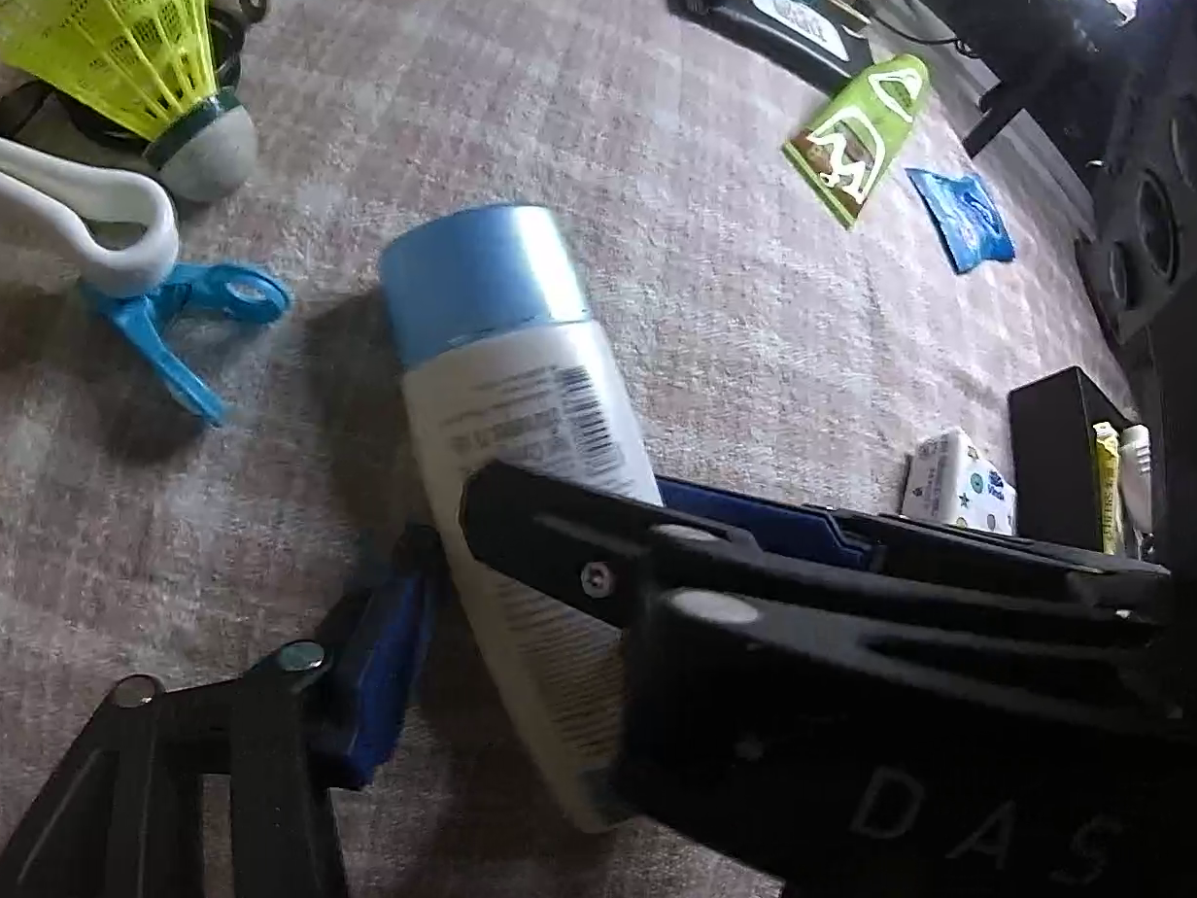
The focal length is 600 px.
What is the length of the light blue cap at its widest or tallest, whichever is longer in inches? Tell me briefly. About 1.6 inches.
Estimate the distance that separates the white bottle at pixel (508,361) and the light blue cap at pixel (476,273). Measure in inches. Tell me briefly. I'd say 0.8 inches.
